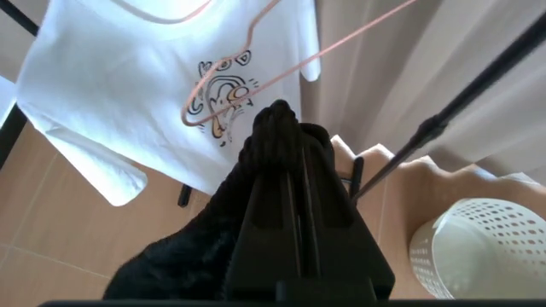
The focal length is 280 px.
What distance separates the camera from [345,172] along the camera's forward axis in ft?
4.161

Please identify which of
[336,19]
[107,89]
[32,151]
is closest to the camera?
[107,89]

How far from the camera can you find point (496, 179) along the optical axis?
1188 millimetres

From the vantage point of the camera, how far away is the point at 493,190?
1178 mm

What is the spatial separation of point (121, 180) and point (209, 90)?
22.5 centimetres

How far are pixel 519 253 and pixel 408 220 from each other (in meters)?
0.360

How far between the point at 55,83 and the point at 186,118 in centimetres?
20.7

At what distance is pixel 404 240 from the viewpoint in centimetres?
114.5

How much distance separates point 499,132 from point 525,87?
24.4 cm

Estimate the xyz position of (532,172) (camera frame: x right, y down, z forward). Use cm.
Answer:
(98.6, 7.9, 105.5)

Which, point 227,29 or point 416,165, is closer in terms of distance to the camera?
point 227,29

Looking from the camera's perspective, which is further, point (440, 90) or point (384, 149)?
point (384, 149)

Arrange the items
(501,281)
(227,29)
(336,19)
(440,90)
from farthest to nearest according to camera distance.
(501,281), (440,90), (336,19), (227,29)

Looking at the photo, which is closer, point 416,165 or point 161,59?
point 161,59

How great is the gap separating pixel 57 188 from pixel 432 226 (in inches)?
65.75

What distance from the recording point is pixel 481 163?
3.633ft

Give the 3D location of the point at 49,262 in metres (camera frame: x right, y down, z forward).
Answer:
(-1.026, 0.506, 1.259)

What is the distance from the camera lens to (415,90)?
81.0 cm

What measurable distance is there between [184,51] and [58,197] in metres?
1.381

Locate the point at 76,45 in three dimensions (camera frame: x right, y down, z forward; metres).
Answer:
(-0.218, -0.118, 0.304)

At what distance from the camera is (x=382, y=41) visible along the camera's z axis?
618 millimetres

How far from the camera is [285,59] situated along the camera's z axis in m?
0.586

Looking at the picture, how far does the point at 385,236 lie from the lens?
45.60 inches
